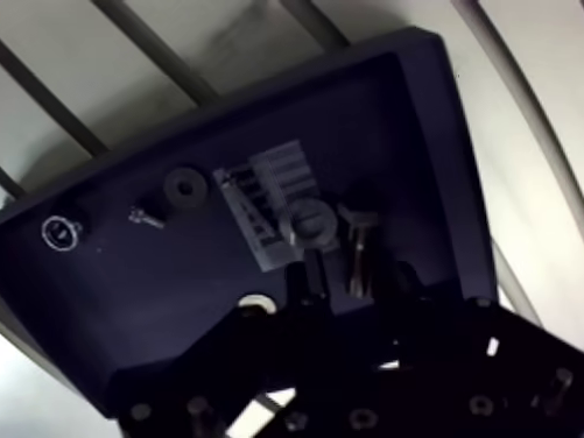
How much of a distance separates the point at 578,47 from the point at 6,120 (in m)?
0.248

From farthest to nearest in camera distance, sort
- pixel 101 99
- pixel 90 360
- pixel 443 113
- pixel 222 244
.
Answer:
pixel 90 360 → pixel 222 244 → pixel 101 99 → pixel 443 113

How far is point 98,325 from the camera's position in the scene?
210mm

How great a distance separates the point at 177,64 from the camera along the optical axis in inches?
6.30

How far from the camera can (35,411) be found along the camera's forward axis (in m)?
0.249

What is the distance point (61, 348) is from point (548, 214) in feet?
0.809

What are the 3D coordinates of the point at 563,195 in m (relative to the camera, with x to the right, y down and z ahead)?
(0.126, -0.011, 0.180)

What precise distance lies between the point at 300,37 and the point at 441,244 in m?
0.103

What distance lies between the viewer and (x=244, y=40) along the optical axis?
153mm

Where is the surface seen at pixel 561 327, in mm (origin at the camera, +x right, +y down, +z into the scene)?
(155, 62, 218)

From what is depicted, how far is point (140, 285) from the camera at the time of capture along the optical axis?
0.648 ft

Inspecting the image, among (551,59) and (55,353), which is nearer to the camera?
(551,59)

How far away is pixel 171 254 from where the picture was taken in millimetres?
189

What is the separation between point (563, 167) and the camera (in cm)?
17.9

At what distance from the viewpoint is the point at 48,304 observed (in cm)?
19.5

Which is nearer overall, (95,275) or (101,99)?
(101,99)

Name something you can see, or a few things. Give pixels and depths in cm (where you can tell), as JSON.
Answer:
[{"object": "large nut", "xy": [309, 224], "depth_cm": 18.0}, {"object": "paper label", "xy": [266, 200], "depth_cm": 17.7}, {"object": "small screw", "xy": [145, 216], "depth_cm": 17.4}, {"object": "washer", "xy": [185, 186], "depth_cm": 17.4}, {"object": "ring", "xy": [61, 231]}]

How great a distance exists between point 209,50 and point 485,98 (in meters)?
0.108
